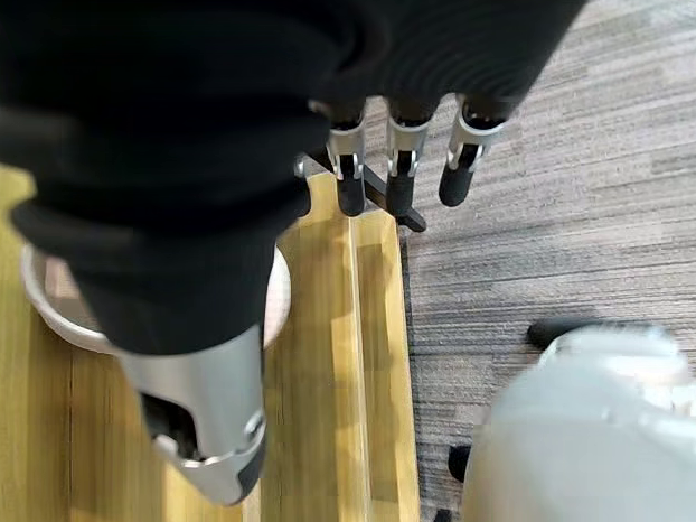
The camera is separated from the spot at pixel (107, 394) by 29.8 centimetres.
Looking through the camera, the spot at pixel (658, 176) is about 54.0 centimetres away.
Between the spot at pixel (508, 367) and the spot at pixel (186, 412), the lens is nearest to the spot at pixel (186, 412).
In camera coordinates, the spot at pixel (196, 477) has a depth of 7.8 centimetres.
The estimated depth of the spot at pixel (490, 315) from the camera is 59.8 centimetres.
